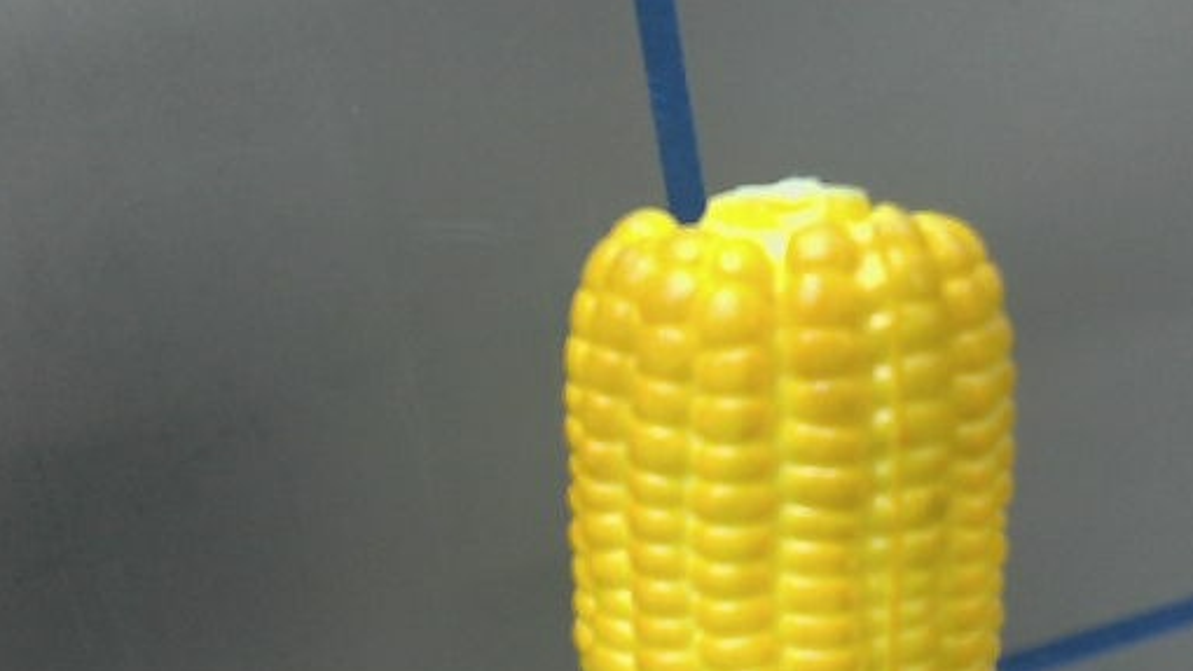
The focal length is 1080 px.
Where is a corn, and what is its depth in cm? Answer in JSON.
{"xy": [791, 368], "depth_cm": 10.7}
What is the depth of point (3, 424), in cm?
23.6
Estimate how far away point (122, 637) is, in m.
0.251
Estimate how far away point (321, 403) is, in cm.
25.3
